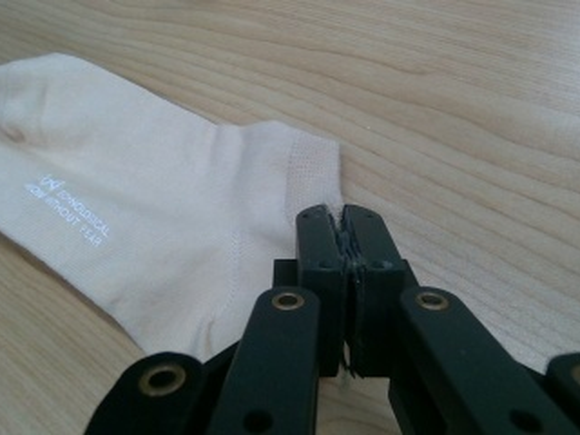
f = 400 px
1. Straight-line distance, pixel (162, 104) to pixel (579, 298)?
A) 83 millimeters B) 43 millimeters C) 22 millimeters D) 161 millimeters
D) 161 millimeters
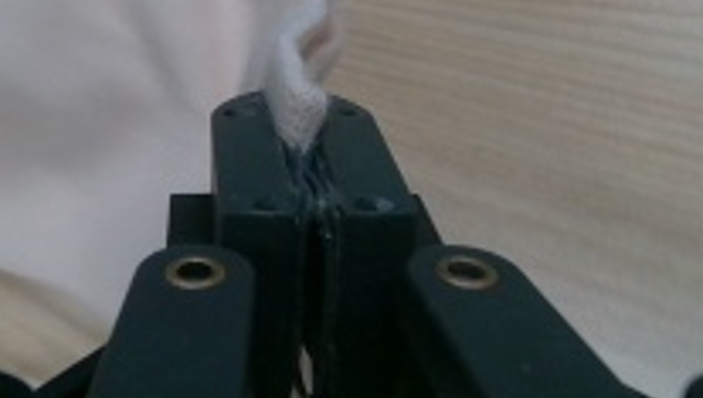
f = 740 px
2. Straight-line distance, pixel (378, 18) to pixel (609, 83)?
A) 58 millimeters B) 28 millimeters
A) 58 millimeters
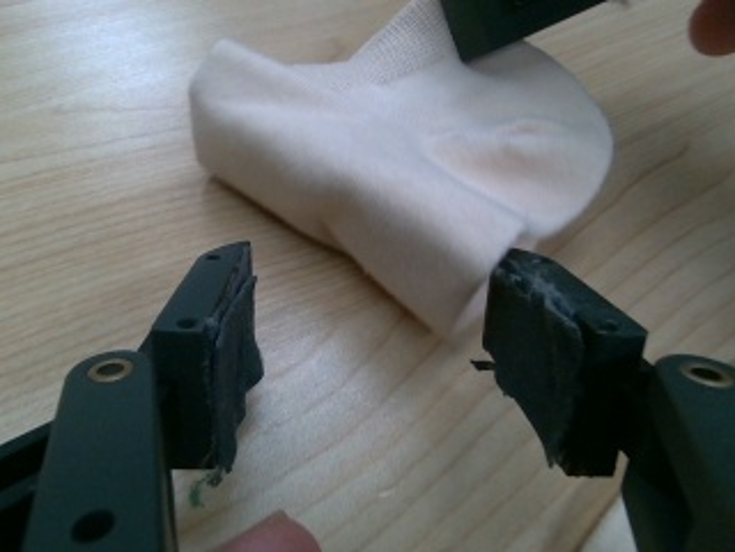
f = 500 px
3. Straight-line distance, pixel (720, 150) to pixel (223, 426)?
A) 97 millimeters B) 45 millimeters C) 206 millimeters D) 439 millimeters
C) 206 millimeters
